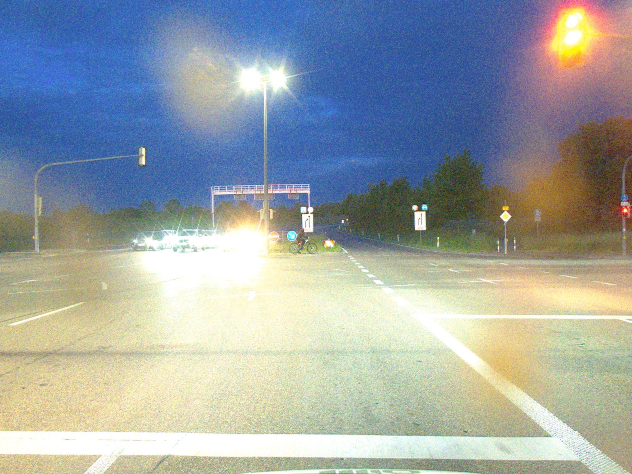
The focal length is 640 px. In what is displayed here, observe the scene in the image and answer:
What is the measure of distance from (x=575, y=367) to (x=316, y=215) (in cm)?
6612

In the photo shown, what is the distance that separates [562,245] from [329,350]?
1650 inches

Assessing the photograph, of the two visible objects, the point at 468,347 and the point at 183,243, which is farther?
the point at 183,243

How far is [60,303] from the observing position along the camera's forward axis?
14059 mm

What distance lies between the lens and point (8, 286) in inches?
728

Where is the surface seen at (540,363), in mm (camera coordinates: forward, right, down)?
(7536, 2680, 1440)

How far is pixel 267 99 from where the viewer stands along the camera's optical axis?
42590 millimetres

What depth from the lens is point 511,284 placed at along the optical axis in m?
19.5

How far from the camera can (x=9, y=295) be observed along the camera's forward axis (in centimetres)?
1582

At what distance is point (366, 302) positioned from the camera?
14300 mm

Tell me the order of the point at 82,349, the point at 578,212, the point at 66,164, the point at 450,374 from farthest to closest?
the point at 578,212 → the point at 66,164 → the point at 82,349 → the point at 450,374

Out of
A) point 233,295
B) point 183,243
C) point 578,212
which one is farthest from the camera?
point 578,212

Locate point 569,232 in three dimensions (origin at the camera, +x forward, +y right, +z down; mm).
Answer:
(54538, 21957, -395)

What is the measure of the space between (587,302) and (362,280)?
839 centimetres

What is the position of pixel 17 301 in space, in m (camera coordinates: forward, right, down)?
(14.23, -6.55, 1.35)

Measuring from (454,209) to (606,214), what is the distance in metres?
18.1

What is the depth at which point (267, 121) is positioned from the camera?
4243 cm

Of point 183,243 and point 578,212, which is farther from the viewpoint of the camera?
point 578,212

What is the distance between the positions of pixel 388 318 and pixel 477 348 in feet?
10.3

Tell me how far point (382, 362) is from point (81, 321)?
5844 mm

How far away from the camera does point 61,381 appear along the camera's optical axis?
6.69 metres

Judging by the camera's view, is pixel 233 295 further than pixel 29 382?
Yes

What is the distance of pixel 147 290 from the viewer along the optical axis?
17078 millimetres
